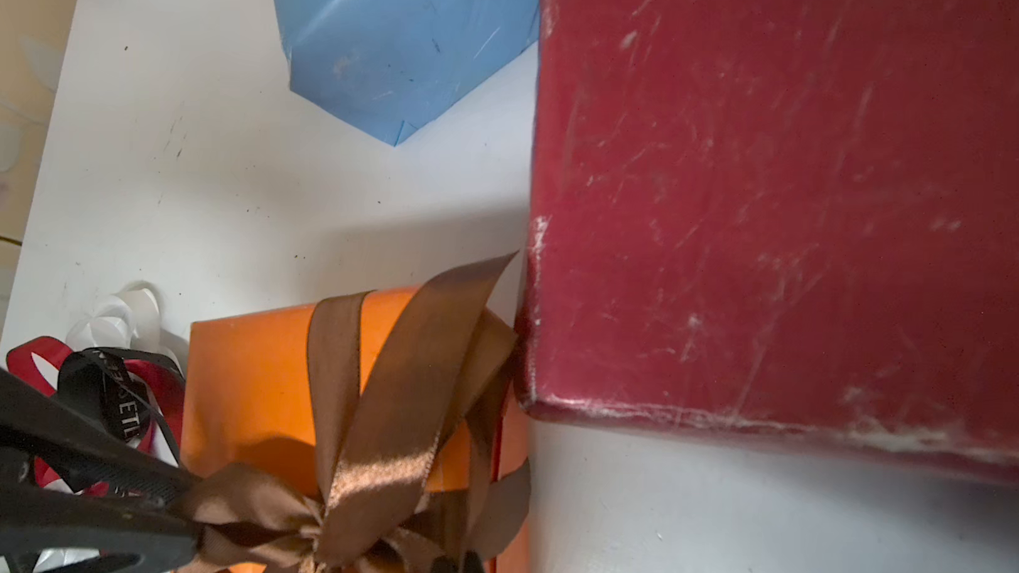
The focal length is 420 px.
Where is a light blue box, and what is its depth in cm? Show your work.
Pixel: (392, 39)
Endpoints: (287, 58), (513, 58)
Span in the image = 513 - 287 = 226 px
Real span: about 10.7 cm
Distance = focal length * real span / span in the image = 420 * 10.7 / 226 = 19.9 cm
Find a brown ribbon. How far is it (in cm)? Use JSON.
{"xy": [375, 526], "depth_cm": 11.4}
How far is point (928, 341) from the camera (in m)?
0.08
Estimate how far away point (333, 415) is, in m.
0.14
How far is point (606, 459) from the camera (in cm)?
17.2
